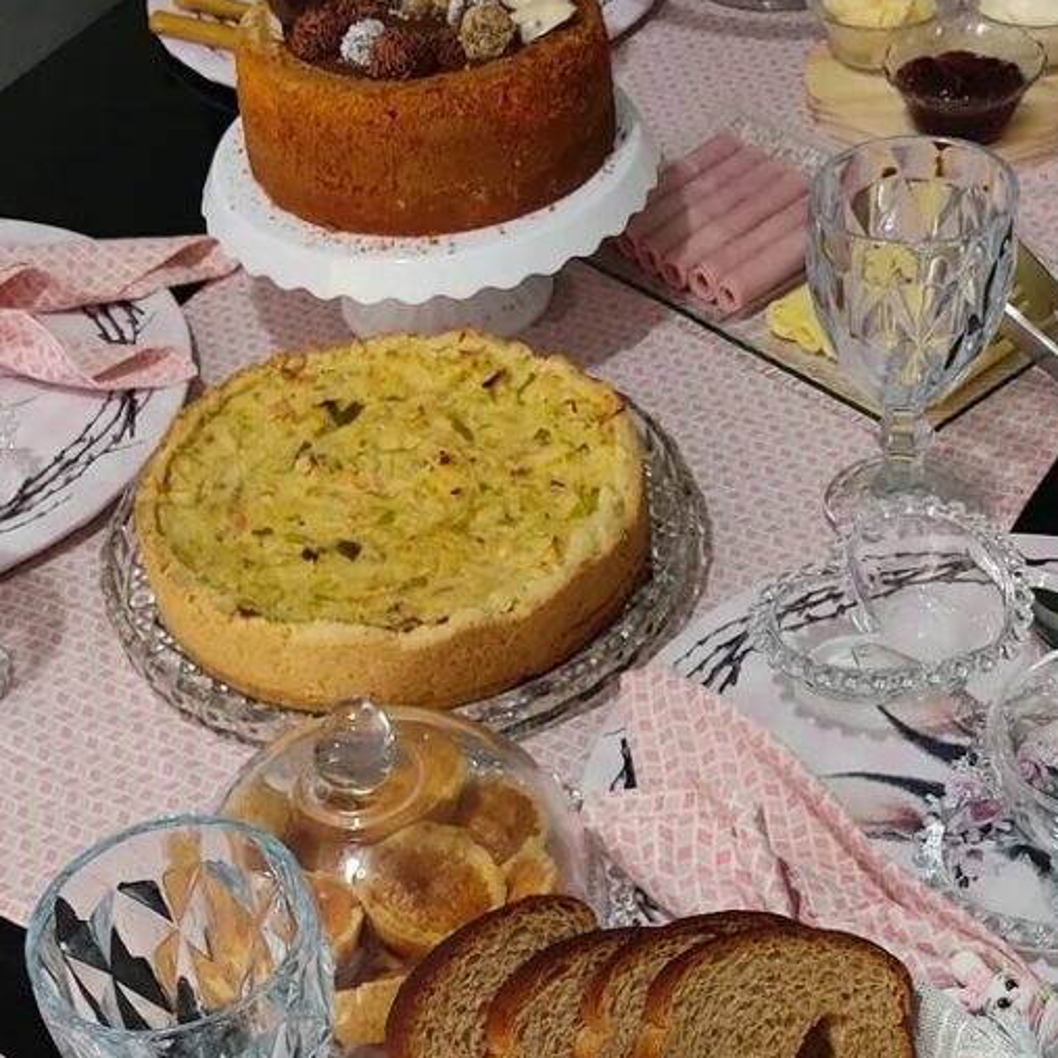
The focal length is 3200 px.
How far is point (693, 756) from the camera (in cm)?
126.3
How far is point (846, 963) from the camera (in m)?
1.100
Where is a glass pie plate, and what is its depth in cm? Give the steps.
Location: (499, 710)
Opposite edges: (136, 668), (700, 583)
Size in the image = sqrt((700 - 136)**2 + (668 - 583)**2) = 570 px
Real size ~ 25.0 cm
Distance = focal length * real size / size in the image = 3200 * 25.0 / 570 = 140.4 cm
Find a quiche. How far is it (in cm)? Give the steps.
Location: (395, 518)
Opposite edges: (142, 551), (643, 489)
Size in the image = sqrt((643 - 142)**2 + (551 - 489)**2) = 505 px
Real size ~ 21.9 cm
Distance = focal length * real size / size in the image = 3200 * 21.9 / 505 = 138.8 cm
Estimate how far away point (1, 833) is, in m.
1.346
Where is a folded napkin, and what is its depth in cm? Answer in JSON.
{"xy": [842, 881], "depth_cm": 122.3}
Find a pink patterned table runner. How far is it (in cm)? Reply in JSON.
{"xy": [614, 330], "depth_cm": 158.0}
